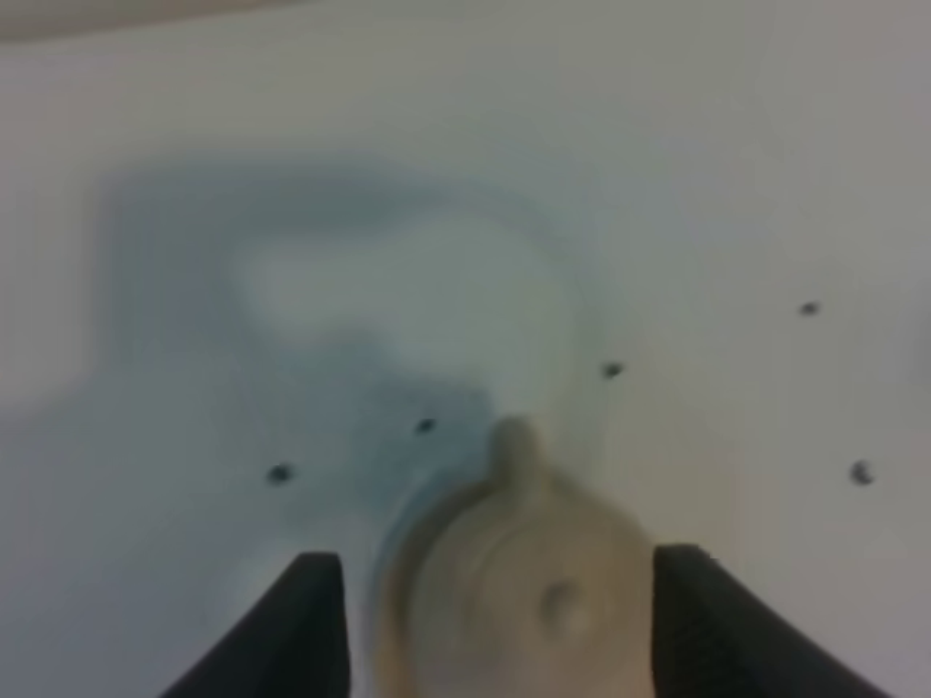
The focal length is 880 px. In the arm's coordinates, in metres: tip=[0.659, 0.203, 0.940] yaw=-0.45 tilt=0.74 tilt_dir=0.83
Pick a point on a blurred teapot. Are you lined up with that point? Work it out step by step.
Blurred teapot: pixel (517, 596)
Going straight down, the gripper lands at: (333, 605)
Error right in the image ≈ 0.044 m
Error up in the image ≈ 0.001 m
Image right, in the arm's axes = (cos(yaw), sin(yaw)) = (cos(-0.45), sin(-0.45)) = (0.900, -0.435)
Image up, in the arm's axes = (-sin(yaw), cos(yaw)) = (0.435, 0.900)
Move = error right × image right + error up × image up = 0.044 × (0.900, -0.435) + 0.001 × (0.435, 0.900) = (0.040, -0.018) m
Goal = tip + move = (0.659, 0.203) + (0.040, -0.018) = (0.699, 0.185) m
Distance to move = √(0.040² + (-0.018)²) = 0.044 m
Lined up (within 0.02 m)? 0.044 ≥ 0.02, so no
